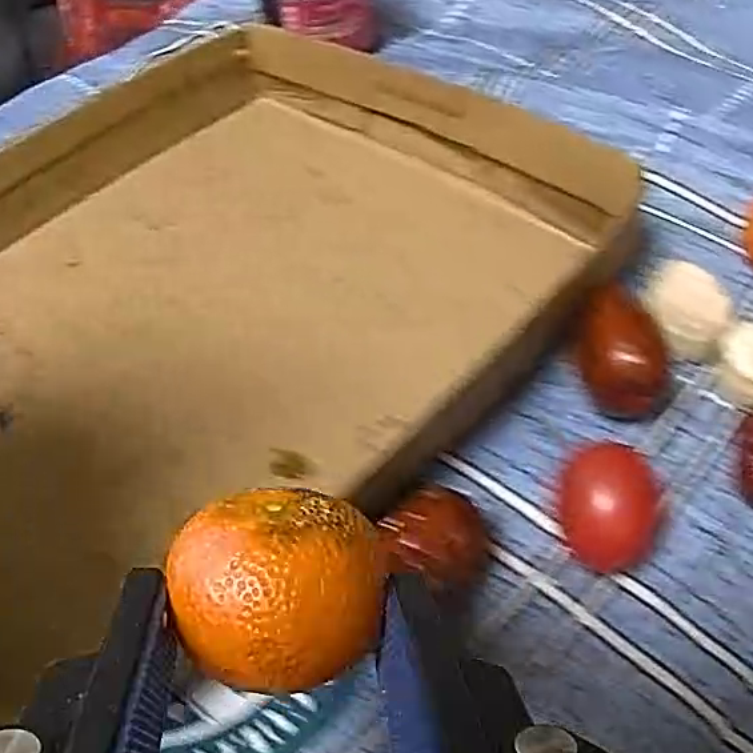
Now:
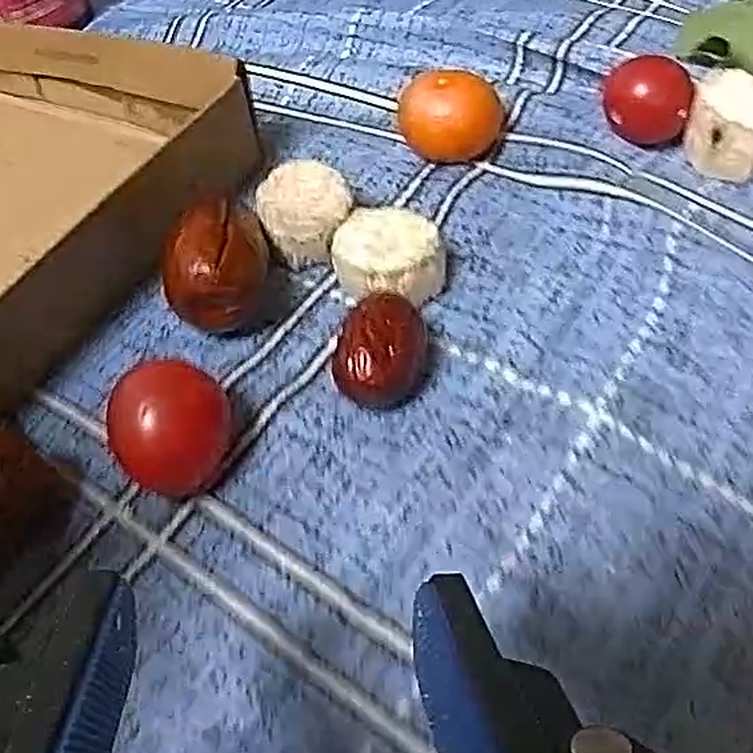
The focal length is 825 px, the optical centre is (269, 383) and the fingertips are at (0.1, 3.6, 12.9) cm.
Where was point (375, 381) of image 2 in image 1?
out of view
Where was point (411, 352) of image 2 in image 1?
out of view
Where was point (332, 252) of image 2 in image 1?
[719, 357]
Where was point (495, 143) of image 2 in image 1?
out of view
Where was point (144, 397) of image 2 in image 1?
[598, 479]
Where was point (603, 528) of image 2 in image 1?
out of view
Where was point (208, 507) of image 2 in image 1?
[625, 584]
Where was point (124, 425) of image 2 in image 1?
[580, 504]
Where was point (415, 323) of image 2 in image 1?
out of view
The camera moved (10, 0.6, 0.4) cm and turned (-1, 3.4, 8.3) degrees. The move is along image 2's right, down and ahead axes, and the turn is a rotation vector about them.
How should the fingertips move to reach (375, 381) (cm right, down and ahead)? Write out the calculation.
Match in image 1: out of view, so can't triangulate
Estimated depth ≈ 19.1 cm
Right of the camera = (x − centre x) × depth ÷ focal length = (375 − 269) × 19.1 ÷ 825 = 2.5 cm
Down from the camera = (y − centre y) × depth ÷ focal length = (381 − 383) × 19.1 ÷ 825 = 0.0 cm
Offset = (right, down, depth) − fingertips = (2.5, 0.0, 19.1) − (0.1, 3.6, 12.9) = (2.4, -3.6, 6.2) cm
Between the fingers? no
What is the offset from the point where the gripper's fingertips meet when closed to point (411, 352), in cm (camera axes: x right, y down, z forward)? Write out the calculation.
Match in image 1: out of view, so can't triangulate
Estimated depth ≈ 19.3 cm
Right of the camera = (x − centre x) × depth ÷ focal length = (411 − 269) × 19.3 ÷ 825 = 3.3 cm
Down from the camera = (y − centre y) × depth ÷ focal length = (352 − 383) × 19.3 ÷ 825 = -0.7 cm
Offset = (right, down, depth) − fingertips = (3.3, -0.7, 19.3) − (0.1, 3.6, 12.9) = (3.2, -4.3, 6.4) cm
Between the fingers? no
